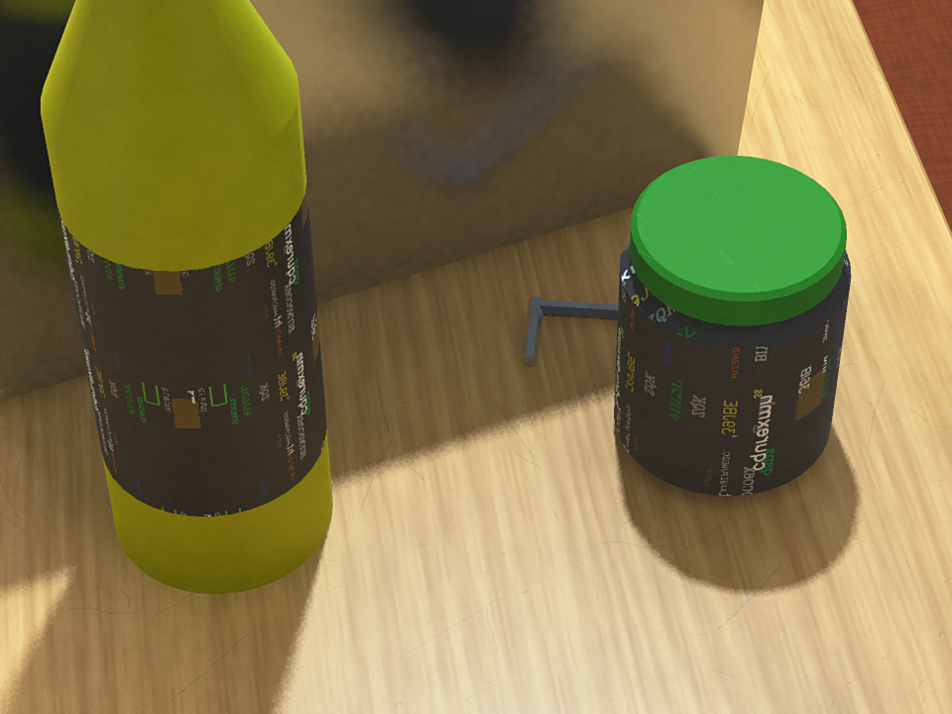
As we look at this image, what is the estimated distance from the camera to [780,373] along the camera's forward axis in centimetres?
80.3

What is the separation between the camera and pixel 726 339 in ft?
2.597

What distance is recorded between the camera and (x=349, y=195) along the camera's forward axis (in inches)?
34.59

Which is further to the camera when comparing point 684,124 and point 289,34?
point 684,124

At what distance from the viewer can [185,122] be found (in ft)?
2.248

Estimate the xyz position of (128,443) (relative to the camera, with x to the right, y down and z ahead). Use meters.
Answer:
(-0.111, 0.028, 0.780)

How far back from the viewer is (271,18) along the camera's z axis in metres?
0.795

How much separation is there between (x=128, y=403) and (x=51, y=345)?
11.8 cm

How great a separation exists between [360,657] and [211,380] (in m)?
0.115

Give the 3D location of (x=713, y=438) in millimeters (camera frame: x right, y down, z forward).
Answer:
(80, 28, 823)

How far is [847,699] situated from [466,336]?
209 mm

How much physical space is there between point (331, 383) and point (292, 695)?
14.2 centimetres

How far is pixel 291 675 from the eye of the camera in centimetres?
79.8

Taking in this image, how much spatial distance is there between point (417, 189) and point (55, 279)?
0.451 feet

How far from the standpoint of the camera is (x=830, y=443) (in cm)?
86.8

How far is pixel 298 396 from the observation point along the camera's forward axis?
78.0 cm

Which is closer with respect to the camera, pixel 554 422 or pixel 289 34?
pixel 289 34

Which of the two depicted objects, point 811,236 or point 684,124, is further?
point 684,124

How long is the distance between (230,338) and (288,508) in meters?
0.088

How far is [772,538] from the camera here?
0.837 metres

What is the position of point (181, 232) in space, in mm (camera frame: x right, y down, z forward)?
(-85, -36, 706)
